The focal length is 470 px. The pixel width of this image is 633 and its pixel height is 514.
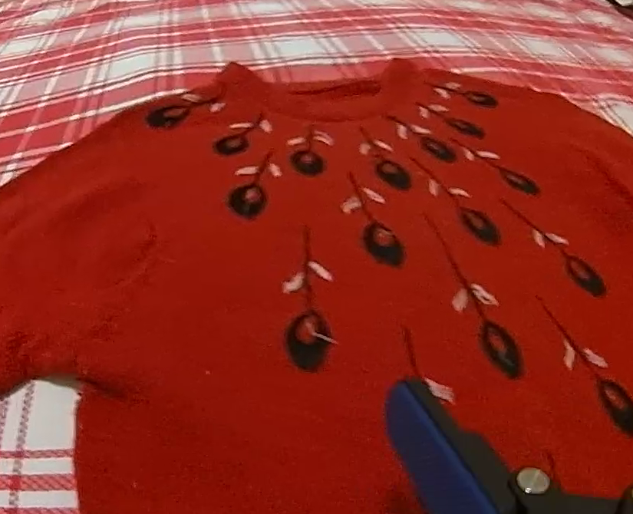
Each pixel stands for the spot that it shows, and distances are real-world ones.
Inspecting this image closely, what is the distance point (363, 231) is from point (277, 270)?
0.174 feet

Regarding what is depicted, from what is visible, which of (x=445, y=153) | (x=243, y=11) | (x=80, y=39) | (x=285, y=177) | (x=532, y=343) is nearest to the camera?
(x=532, y=343)

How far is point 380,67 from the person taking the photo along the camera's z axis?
408mm

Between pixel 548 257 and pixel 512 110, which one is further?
pixel 512 110

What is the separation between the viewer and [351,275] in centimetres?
21.9

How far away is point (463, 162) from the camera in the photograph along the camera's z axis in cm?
29.8

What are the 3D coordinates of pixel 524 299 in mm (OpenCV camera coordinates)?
(104, 20, 216)

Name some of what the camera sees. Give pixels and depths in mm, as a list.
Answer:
- red knit sweater (277, 277): 213 mm

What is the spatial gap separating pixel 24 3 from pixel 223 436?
883 millimetres

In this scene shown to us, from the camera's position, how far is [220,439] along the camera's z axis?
0.155m

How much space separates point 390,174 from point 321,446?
174mm

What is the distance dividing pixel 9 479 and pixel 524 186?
317 millimetres

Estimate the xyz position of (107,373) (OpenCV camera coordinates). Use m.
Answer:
(-0.079, 0.046, 0.165)

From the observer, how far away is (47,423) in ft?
0.515

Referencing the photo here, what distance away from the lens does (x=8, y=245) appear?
0.214m

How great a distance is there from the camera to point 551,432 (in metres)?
0.166

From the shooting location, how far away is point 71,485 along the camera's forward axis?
14.1 centimetres

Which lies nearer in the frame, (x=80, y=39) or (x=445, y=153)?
(x=445, y=153)
